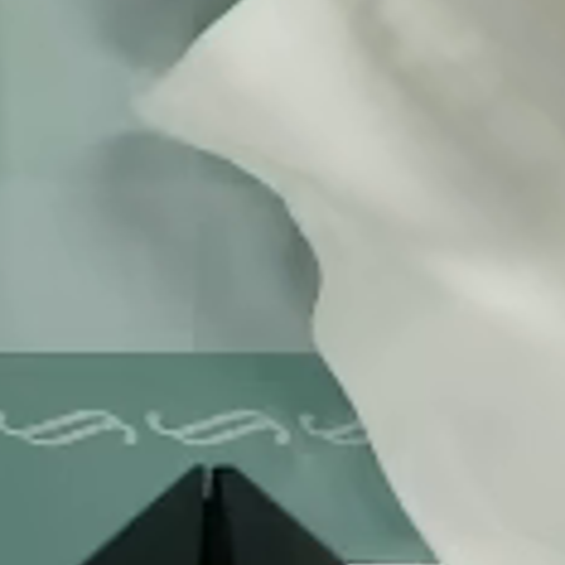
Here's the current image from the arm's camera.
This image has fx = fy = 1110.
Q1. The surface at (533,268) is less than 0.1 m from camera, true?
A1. No.

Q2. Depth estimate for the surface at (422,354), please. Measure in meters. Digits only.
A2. 0.280

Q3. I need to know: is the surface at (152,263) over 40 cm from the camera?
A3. No.

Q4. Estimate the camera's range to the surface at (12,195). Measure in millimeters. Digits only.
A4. 250

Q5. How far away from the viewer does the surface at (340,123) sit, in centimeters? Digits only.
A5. 25.4

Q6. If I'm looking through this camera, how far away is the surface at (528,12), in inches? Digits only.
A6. 9.9

